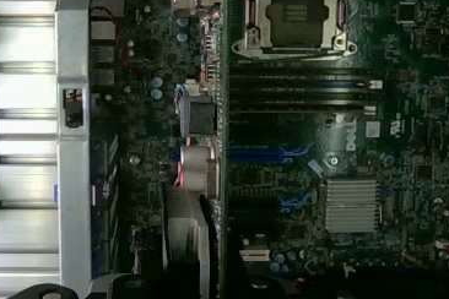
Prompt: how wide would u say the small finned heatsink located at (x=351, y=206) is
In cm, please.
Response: roughly 4.2cm

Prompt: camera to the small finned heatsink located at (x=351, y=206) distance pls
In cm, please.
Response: 40.1cm.

